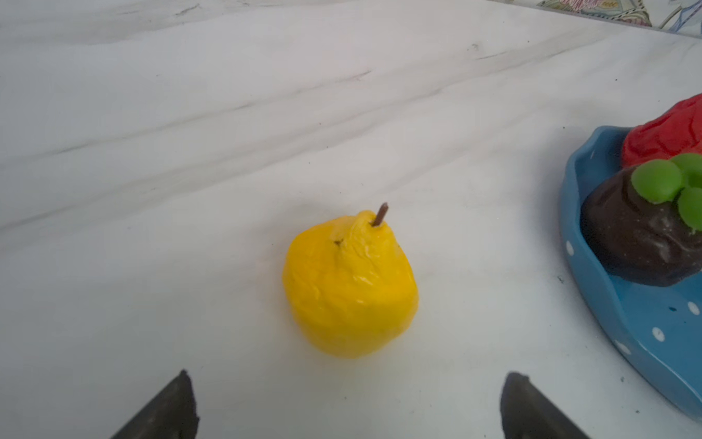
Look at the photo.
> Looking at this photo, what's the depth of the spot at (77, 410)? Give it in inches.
around 5.0 inches
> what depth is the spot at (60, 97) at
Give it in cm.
around 18.1 centimeters
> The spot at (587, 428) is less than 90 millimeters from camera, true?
no
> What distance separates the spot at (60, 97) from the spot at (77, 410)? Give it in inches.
around 5.8 inches
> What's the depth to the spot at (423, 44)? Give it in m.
around 0.280 meters
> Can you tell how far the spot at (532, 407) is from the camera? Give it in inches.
around 3.3 inches
